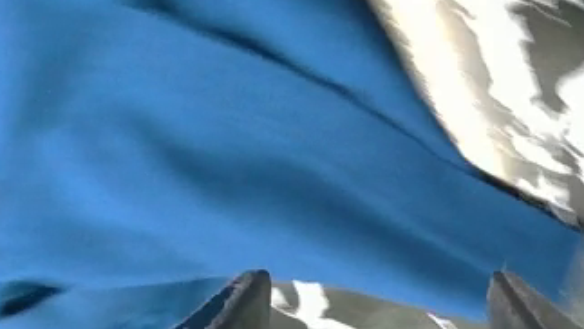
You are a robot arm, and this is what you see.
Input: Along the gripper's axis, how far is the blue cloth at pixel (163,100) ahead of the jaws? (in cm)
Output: Something like 7.9 cm.
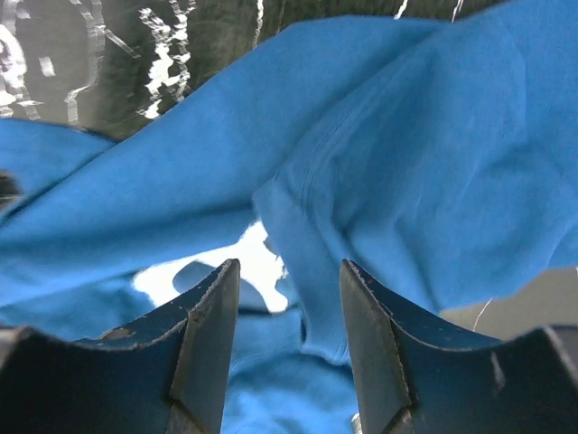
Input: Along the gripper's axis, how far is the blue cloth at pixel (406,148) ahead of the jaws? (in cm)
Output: Something like 5.0 cm.
